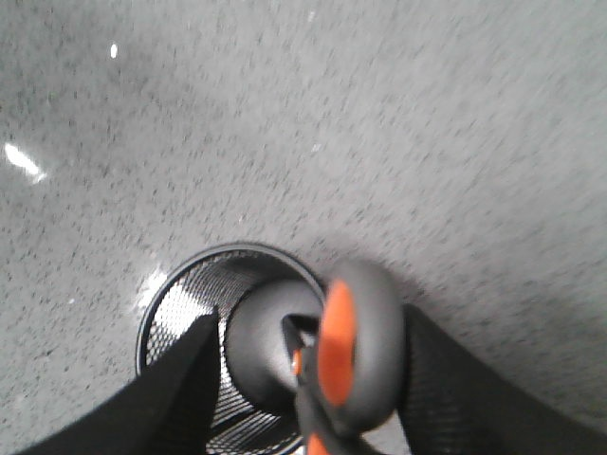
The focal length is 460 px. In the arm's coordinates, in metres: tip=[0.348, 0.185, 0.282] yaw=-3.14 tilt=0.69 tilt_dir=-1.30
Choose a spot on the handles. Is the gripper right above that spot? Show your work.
Handles: pixel (366, 332)
Going straight down, the gripper lands at: (313, 344)
Error right in the picture ≈ 0.015 m
Error up in the picture ≈ 0.002 m
Picture right, in the arm's axes = (cos(yaw), sin(yaw)) = (cos(-3.14), sin(-3.14)) = (-1.000, -0.002)
Picture up, in the arm's axes = (-sin(yaw), cos(yaw)) = (0.002, -1.000)
Move = error right × picture right + error up × picture up = 0.015 × (-1.000, -0.002) + 0.002 × (0.002, -1.000) = (-0.015, -0.002) m
New position = tip + move = (0.348, 0.185) + (-0.015, -0.002) = (0.333, 0.183) m
Distance to move = √((-0.015)² + (-0.002)²) = 0.015 m
Lined up (within 0.02 m)? 0.015 < 0.02, so yes
